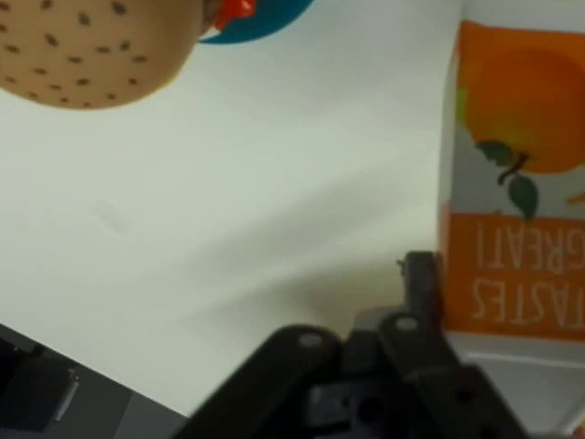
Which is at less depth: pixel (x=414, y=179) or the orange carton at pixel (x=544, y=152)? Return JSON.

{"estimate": "orange carton at pixel (x=544, y=152)"}

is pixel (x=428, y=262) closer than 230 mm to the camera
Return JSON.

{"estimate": true}

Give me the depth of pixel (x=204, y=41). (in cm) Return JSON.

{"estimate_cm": 20.1}

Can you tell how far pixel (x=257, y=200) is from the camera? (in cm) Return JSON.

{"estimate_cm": 28.1}

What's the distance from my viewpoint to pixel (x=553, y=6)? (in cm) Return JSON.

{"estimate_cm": 13.8}

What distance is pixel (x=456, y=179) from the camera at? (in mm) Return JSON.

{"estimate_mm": 138}

